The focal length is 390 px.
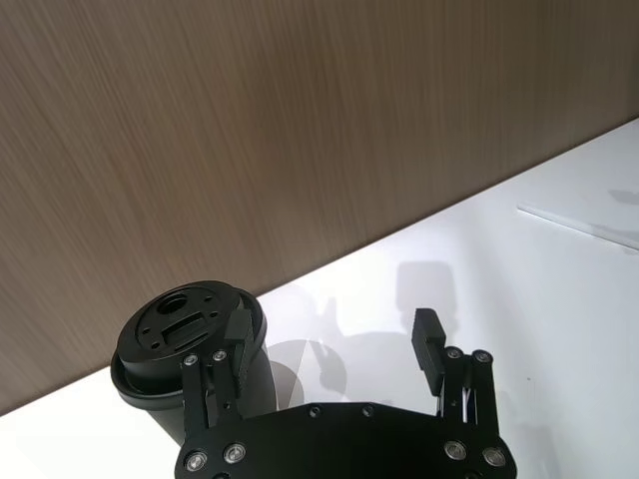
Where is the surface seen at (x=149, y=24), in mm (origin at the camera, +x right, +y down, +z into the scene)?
(-123, -158, 283)

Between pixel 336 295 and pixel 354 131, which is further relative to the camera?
pixel 354 131

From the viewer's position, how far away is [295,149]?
0.372m

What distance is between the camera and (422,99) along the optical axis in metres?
0.411

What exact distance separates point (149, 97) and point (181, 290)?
16.0cm

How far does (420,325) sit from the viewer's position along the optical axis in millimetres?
166

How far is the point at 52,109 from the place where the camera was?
27.8cm

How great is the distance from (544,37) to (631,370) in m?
0.376

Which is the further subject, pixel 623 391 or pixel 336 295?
pixel 336 295

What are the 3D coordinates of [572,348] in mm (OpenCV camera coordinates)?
(182, 77, 278)

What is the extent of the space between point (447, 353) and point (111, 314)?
316 mm

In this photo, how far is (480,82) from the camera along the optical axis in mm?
435

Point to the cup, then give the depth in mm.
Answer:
[185, 345], 197 mm

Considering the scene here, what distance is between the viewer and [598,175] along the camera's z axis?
0.485 metres

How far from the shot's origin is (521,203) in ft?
1.506

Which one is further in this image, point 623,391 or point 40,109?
point 40,109

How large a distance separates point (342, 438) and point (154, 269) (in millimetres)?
294

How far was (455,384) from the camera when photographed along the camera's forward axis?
0.464 feet
